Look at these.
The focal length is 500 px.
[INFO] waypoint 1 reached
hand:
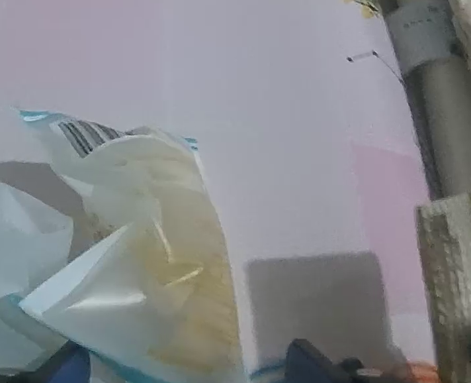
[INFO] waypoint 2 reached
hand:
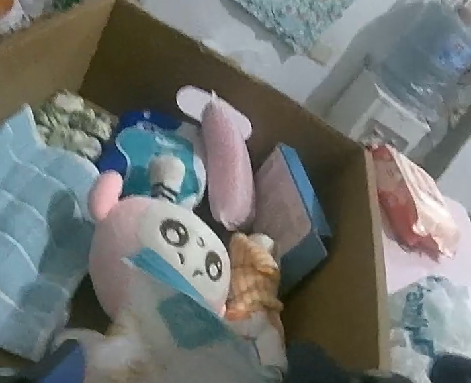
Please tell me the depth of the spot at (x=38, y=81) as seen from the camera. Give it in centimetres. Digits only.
35.8
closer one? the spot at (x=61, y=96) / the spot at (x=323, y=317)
spot at (x=323, y=317)
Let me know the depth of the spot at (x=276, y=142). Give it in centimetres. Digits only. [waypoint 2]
47.7
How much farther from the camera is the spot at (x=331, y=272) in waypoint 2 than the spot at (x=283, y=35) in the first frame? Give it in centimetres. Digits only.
6.5
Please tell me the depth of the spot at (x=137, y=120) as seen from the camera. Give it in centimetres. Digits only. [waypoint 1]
24.2
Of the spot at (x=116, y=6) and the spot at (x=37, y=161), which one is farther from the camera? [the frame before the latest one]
spot at (x=116, y=6)
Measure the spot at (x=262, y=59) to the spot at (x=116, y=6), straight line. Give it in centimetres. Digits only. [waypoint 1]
9.1
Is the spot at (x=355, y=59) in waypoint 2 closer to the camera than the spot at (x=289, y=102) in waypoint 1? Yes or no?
no
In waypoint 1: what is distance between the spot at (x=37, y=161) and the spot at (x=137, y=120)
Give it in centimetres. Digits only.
5.4
